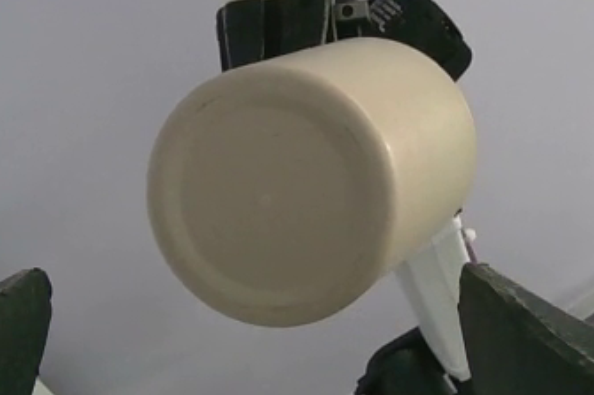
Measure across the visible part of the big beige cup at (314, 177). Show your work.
True size ≈ 5.7 cm
Endpoints: (229, 73), (389, 269)
Apparent size = √((389 - 229)² + (269 - 73)²) = 253 px
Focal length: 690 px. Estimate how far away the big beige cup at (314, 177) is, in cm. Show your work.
Distance = focal length · true size / apparent size = 690 · 5.7 / 253 = 15.5 cm
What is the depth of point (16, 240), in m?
0.82
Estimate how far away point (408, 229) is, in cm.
16.2
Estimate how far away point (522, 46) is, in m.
0.85
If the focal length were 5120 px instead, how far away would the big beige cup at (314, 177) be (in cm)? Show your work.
Distance = focal length · true size / apparent size = 5120 · 5.7 / 253 = 115.4 cm
